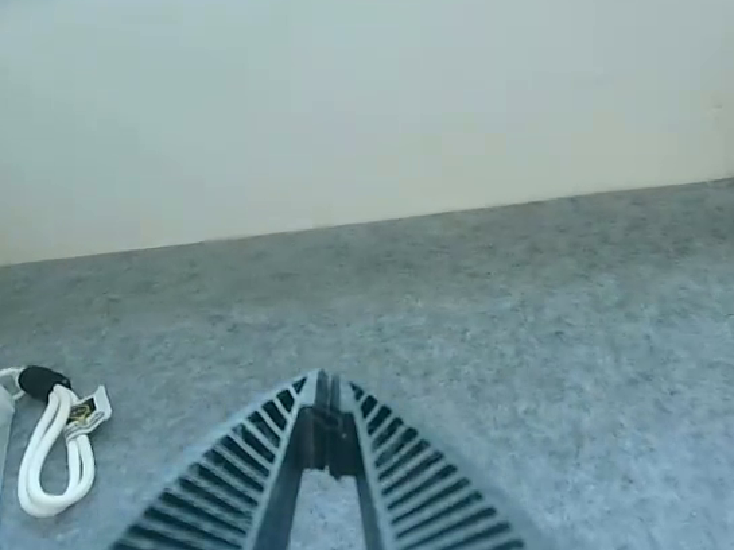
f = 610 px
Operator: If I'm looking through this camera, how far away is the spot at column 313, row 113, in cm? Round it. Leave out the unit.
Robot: 44
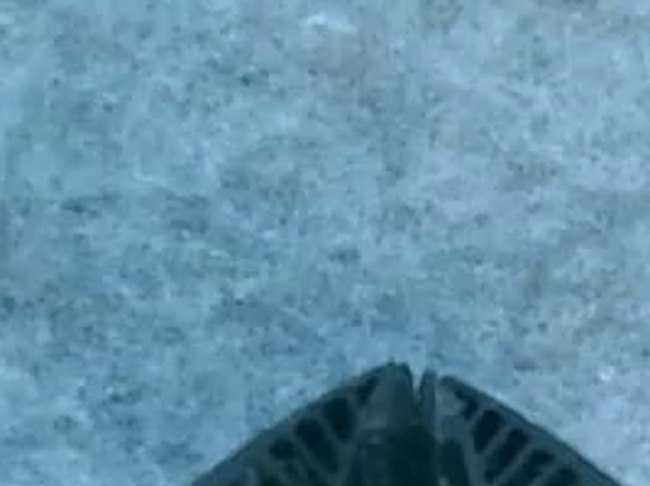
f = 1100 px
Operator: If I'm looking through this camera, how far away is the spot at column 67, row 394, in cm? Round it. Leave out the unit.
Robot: 17
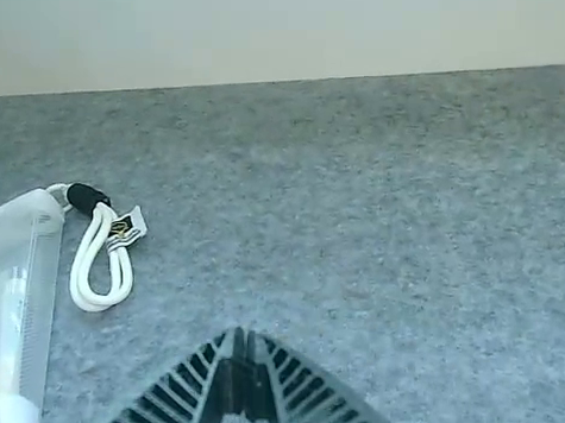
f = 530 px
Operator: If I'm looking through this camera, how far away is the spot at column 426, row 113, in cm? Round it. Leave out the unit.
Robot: 40
